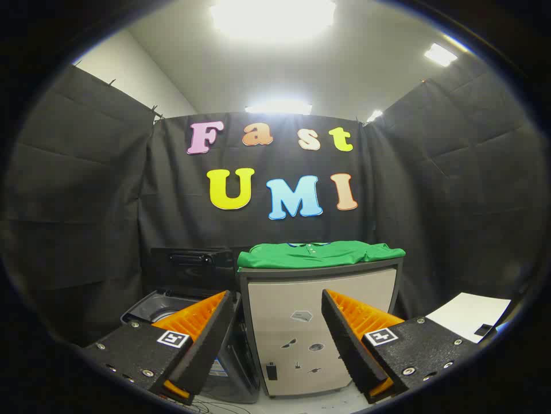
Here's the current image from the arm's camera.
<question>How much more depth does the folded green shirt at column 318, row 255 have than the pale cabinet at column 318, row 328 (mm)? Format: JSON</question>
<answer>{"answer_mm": 122}</answer>
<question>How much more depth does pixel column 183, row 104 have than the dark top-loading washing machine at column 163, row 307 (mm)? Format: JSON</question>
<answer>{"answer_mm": 1629}</answer>
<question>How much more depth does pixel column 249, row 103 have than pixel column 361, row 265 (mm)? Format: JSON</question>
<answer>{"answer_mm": 2270}</answer>
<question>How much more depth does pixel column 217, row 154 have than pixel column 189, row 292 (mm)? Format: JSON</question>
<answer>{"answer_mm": 681}</answer>
